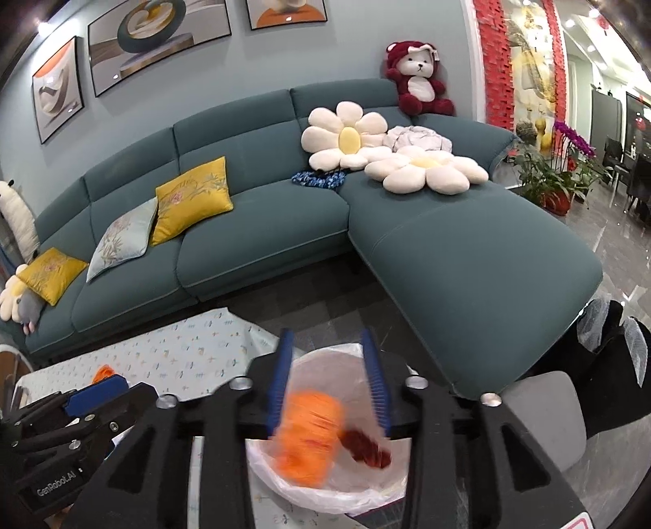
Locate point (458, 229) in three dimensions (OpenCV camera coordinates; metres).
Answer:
(0.373, -0.126, 0.644)

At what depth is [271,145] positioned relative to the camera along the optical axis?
4.002 feet

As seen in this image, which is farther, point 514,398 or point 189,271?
point 189,271

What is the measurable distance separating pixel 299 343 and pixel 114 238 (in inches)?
38.86

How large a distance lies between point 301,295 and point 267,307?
16.3cm

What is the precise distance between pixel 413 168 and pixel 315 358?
781 mm

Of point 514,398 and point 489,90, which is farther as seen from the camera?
point 489,90

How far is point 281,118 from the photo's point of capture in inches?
48.41

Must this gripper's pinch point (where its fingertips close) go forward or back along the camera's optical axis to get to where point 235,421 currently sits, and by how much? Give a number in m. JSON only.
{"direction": "back", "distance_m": 0.066}

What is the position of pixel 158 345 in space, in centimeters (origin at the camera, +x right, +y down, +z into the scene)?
(-38.5, 16.3, 46.6)

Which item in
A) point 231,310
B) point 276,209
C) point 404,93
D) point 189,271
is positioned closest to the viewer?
point 189,271

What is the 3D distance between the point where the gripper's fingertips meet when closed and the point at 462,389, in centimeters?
45.9

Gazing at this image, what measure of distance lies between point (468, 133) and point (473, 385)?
4.190 feet

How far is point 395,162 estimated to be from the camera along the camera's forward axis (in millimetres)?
926

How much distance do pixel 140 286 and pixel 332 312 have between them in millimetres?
805

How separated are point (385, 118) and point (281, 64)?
0.74 m

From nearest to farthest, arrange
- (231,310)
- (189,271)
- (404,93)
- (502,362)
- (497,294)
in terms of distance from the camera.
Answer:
(502,362)
(497,294)
(189,271)
(231,310)
(404,93)

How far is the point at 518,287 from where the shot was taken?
0.48m

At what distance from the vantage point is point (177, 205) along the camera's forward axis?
94.6 centimetres

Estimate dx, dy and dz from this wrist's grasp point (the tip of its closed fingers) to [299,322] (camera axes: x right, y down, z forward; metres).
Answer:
(-0.118, 0.167, 0.914)

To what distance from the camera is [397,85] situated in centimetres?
128.5

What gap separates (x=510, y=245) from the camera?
56.9 cm

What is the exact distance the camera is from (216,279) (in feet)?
2.86

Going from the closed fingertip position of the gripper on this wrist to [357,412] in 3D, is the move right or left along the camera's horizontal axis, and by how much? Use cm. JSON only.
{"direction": "right", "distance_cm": 5.9}

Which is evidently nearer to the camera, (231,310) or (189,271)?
(189,271)

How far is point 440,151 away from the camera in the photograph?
1.00 metres

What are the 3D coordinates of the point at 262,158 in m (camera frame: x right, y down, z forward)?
(-0.343, -0.610, 1.214)
